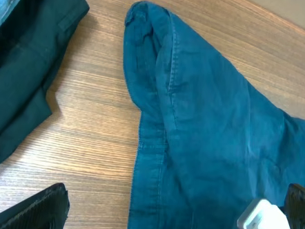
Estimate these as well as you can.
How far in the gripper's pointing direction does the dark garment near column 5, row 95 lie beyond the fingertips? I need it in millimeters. 155 mm from the fingertips.
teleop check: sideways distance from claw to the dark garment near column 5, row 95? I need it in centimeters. Just about 18.8 cm to the left.
